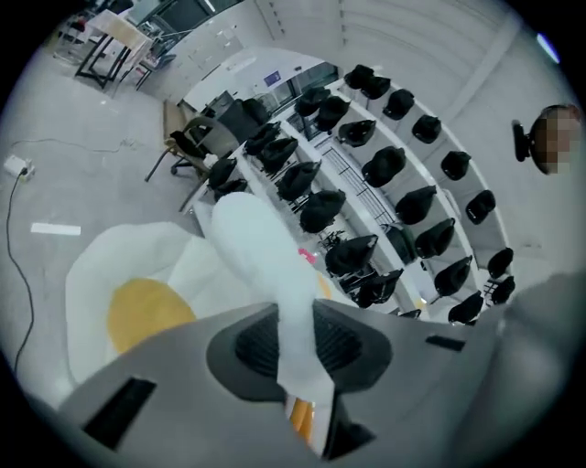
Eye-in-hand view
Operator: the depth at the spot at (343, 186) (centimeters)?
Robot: 62.6 cm.
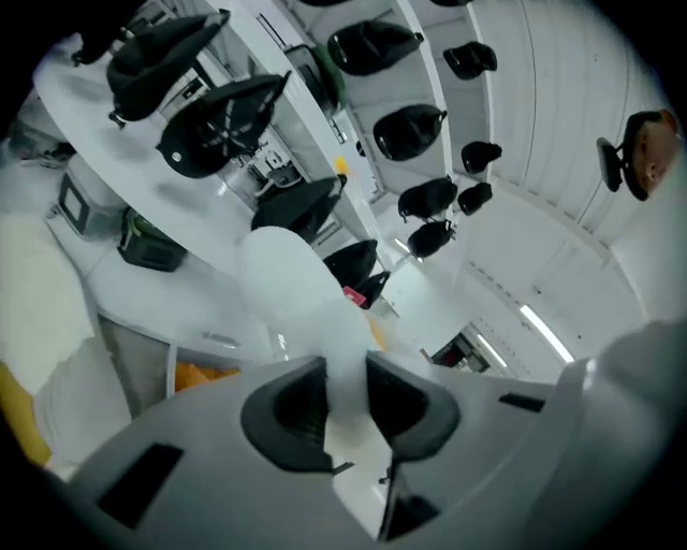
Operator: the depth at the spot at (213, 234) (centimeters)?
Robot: 36.8 cm.
